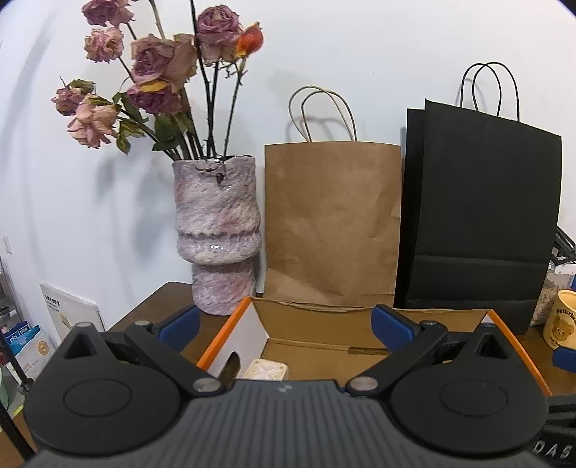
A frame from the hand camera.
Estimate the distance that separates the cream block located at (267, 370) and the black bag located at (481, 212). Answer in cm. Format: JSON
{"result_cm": 32.4}
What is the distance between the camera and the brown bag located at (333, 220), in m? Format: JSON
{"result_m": 0.374}
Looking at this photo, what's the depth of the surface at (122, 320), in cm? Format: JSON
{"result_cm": 36.8}
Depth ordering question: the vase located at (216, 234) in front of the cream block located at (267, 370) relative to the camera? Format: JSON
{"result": false}
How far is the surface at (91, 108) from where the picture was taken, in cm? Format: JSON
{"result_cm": 24.4}
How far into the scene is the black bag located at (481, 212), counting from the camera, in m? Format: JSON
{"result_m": 0.284}
